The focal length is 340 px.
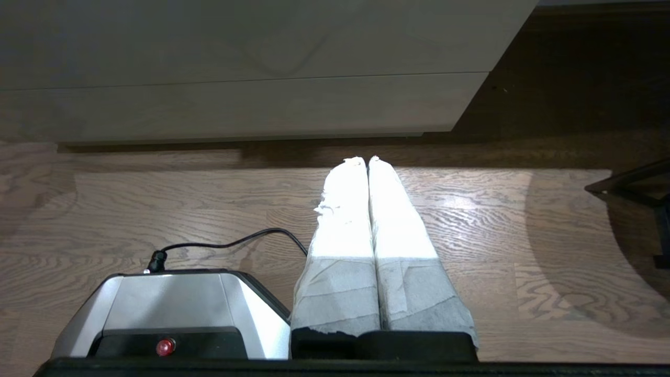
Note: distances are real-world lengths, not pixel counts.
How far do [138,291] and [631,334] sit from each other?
103.5cm

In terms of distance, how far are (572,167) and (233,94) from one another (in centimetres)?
81.5

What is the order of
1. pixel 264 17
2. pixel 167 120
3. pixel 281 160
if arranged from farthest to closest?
1. pixel 281 160
2. pixel 167 120
3. pixel 264 17

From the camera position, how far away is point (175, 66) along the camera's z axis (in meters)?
0.536

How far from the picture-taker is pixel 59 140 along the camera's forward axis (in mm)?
840

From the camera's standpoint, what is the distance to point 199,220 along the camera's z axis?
2.876 ft

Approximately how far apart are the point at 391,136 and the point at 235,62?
1.409 feet

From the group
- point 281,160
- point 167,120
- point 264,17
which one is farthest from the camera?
point 281,160

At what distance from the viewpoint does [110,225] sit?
88.8 centimetres

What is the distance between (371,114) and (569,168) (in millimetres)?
535

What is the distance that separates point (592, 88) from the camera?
880 millimetres

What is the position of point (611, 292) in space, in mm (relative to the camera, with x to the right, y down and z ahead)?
(632, 237, 781)

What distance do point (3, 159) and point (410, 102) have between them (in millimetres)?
1137

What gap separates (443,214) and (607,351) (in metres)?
0.463

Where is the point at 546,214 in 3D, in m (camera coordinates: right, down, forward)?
(0.503, 0.058, 0.817)

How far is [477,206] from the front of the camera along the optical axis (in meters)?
0.832

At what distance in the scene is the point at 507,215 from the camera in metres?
0.821

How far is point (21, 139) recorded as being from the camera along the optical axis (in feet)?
2.736

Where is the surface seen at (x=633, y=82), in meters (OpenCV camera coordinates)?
(0.766, -0.282, 0.876)

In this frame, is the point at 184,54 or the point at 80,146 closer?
the point at 184,54

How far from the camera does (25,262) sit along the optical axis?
2.893 ft

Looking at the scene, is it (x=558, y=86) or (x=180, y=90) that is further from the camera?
(x=558, y=86)

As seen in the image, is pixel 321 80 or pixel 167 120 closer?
pixel 321 80
